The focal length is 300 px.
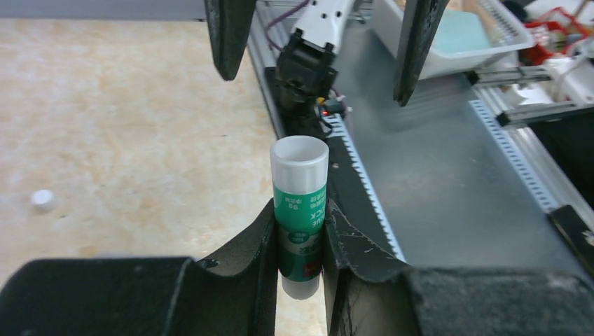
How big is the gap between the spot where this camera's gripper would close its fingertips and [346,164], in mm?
374

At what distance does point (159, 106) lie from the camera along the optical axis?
49.0 cm

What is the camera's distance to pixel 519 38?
71.2cm

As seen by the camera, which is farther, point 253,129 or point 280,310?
point 253,129

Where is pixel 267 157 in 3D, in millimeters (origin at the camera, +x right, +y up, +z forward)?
(-55, 18, 493)

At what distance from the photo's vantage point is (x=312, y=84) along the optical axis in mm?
429

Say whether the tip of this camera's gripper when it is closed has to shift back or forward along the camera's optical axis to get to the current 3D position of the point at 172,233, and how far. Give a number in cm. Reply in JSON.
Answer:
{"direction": "forward", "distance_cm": 24.9}

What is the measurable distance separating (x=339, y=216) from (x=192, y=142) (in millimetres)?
401

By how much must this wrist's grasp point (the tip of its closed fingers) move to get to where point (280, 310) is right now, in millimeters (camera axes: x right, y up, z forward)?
(-27, -163, 236)

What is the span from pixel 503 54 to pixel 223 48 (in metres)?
0.792

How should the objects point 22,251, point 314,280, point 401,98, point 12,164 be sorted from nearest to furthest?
point 401,98
point 314,280
point 22,251
point 12,164

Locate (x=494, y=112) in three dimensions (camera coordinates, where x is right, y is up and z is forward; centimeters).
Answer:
(45.1, 13.0, 70.0)

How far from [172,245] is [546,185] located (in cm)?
72.1

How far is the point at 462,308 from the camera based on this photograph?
0.031m

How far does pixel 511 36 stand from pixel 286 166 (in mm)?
872

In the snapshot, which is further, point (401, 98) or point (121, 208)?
point (121, 208)

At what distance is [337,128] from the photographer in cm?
55.4

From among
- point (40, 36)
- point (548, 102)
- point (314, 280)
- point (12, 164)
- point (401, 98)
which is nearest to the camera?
point (401, 98)

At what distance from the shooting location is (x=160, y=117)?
48.0 cm

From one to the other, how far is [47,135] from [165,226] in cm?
21.6

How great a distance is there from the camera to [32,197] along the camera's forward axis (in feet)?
1.237

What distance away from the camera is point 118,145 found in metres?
0.439

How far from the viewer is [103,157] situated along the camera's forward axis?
0.425 m

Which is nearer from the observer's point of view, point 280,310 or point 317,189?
point 317,189

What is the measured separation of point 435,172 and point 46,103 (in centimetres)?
64.8

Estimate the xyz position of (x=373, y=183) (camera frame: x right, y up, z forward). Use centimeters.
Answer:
(12.1, -2.7, 51.5)

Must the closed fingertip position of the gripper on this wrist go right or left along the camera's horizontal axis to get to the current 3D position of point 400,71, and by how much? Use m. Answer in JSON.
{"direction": "right", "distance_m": 0.032}
